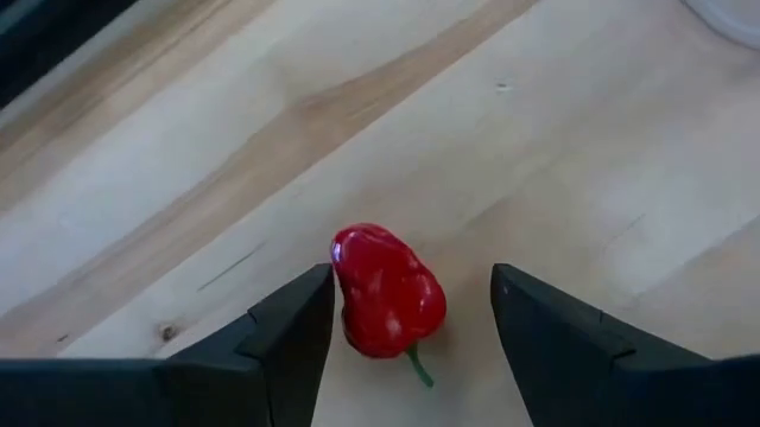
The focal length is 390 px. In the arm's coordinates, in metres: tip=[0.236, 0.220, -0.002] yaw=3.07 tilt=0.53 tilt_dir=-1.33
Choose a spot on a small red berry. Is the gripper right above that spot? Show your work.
Small red berry: pixel (388, 294)
Where the gripper would land: (418, 283)
Gap right in the picture ≈ -0.006 m
Gap up in the picture ≈ -0.002 m
Picture right, in the arm's axes = (cos(yaw), sin(yaw)) = (cos(3.07), sin(3.07)) = (-0.997, 0.072)
Picture up, in the arm's axes = (-sin(yaw), cos(yaw)) = (-0.072, -0.997)
Move = gap right × picture right + gap up × picture up = -0.006 × (-0.997, 0.072) + (-0.002) × (-0.072, -0.997) = (0.006, 0.002) m
New position = tip + move = (0.236, 0.220) + (0.006, 0.002) = (0.242, 0.222) m
Length of the move = √(0.006² + 0.002²) = 0.006 m
Lined up (within 0.02 m)? 0.006 < 0.02, so yes
